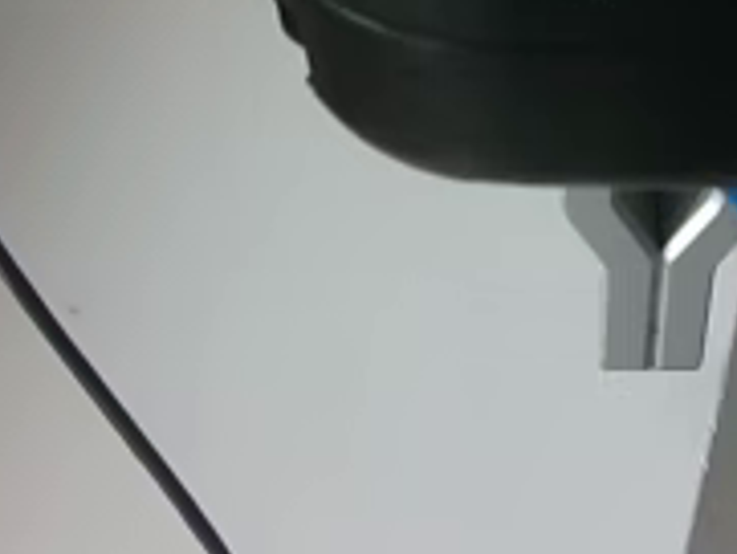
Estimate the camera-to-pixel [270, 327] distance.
Pixel [270, 327] sits about 106.4 cm away.
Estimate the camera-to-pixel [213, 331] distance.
Pixel [213, 331] sits about 109.0 cm away.
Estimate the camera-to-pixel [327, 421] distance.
Pixel [327, 421] sits about 98.2 cm away.
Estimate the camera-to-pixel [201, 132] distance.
Pixel [201, 132] sits about 122.2 cm away.
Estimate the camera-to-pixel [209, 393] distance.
Pixel [209, 393] sits about 105.8 cm away.
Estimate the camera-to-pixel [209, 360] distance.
Pixel [209, 360] sits about 107.6 cm away.
